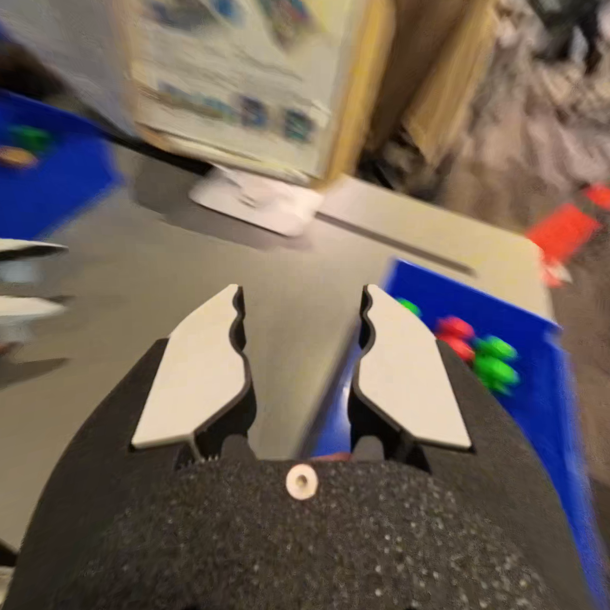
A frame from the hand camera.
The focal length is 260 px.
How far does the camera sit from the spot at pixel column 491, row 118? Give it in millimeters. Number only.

1749

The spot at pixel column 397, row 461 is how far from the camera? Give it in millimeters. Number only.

67

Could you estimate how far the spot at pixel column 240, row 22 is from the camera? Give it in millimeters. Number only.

318

